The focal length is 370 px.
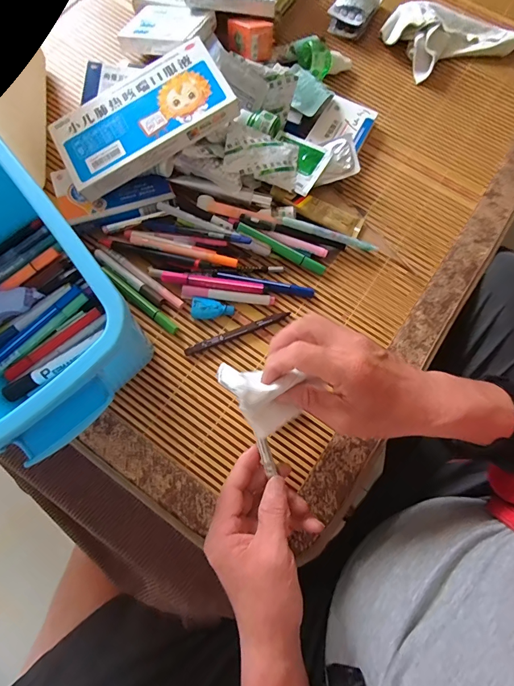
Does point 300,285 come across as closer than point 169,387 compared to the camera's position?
No

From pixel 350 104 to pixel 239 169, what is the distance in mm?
212

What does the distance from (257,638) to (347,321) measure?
328 millimetres

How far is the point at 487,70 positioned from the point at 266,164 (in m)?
0.410

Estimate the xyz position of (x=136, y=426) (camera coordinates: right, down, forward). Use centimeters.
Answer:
(-13.7, 9.5, 41.7)

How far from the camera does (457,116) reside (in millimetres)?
546

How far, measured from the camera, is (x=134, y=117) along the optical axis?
0.430 metres

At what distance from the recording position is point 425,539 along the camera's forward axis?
0.353 metres

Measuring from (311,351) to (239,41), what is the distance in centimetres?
50.4

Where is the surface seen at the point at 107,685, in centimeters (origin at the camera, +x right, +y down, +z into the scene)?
(-17.2, 39.4, 42.2)

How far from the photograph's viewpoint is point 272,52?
55.0 centimetres

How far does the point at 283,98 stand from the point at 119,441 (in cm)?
48.6

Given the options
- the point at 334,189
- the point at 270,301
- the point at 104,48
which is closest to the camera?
the point at 270,301

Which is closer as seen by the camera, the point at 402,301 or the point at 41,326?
the point at 41,326

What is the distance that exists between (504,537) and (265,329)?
11.73 inches

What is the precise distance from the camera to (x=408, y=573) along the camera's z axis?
0.328 meters

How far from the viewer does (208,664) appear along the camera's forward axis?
0.443 metres

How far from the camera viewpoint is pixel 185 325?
445mm

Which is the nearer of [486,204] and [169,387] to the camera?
[169,387]

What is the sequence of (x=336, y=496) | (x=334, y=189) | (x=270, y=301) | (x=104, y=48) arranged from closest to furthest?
(x=336, y=496) → (x=270, y=301) → (x=334, y=189) → (x=104, y=48)

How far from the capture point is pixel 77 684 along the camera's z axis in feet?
1.390

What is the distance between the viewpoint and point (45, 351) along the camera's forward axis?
0.404m

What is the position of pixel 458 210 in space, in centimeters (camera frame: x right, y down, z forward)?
(27.3, -18.0, 49.8)
